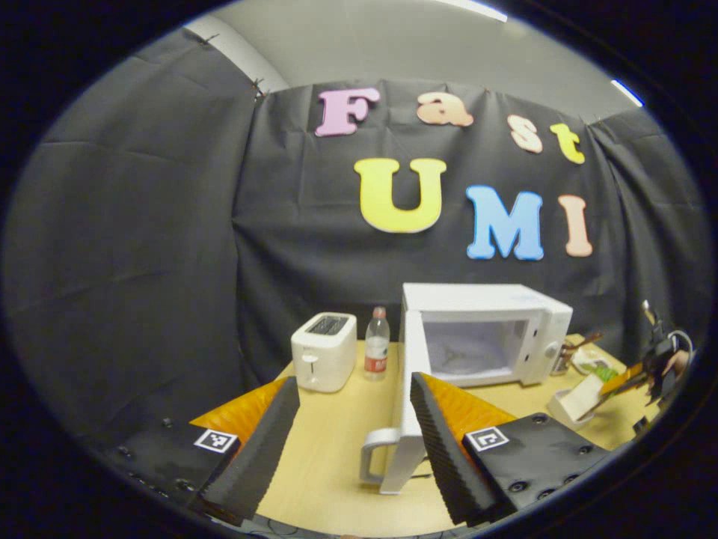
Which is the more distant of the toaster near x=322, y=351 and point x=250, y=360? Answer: Point x=250, y=360
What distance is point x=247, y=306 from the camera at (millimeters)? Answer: 927 millimeters
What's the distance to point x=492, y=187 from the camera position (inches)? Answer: 32.4 inches
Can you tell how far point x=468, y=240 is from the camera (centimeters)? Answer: 86.0 centimeters
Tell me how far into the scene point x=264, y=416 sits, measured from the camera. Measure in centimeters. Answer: 9.1 centimeters
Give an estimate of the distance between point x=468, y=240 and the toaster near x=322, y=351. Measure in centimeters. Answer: 70.3 centimeters
